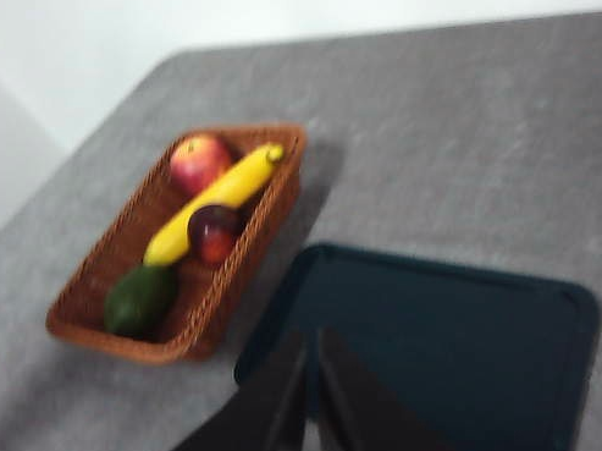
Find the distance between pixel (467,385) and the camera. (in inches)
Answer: 15.9 in, roughly.
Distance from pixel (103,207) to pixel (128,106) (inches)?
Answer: roughly 10.0 in
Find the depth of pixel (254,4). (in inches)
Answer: I'd estimate 33.8 in.
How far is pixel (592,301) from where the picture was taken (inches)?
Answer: 15.9 in.
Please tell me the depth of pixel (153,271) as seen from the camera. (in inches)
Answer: It's about 21.3 in away.
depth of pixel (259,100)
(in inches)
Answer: Around 31.0 in.
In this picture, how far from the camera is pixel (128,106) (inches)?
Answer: 37.0 in from the camera.
